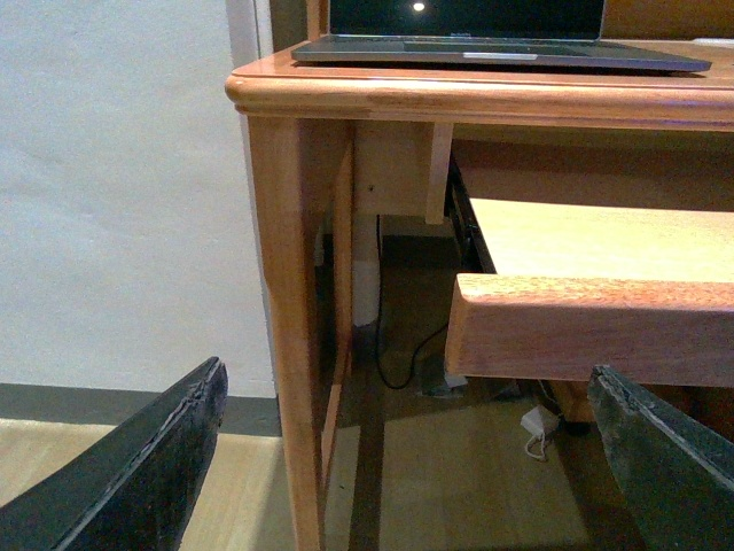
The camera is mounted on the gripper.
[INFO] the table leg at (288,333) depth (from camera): 43 cm
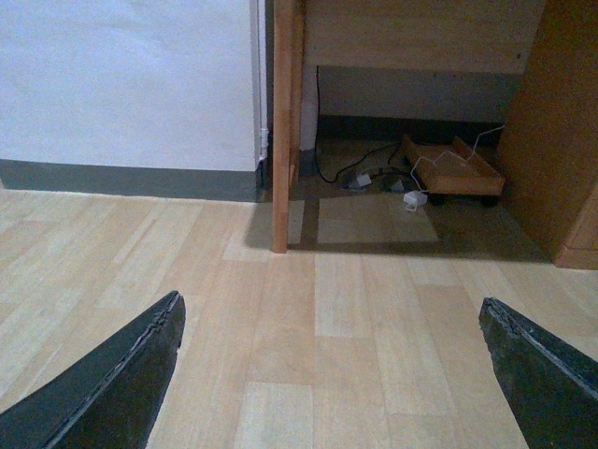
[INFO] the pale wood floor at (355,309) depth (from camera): 83 cm
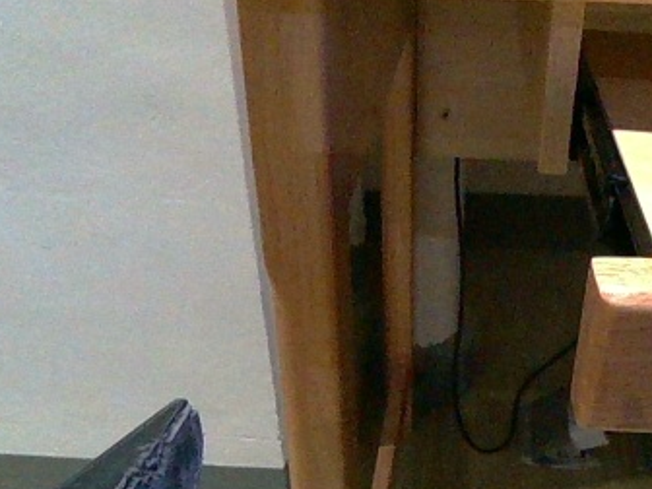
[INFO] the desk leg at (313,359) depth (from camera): 43 cm
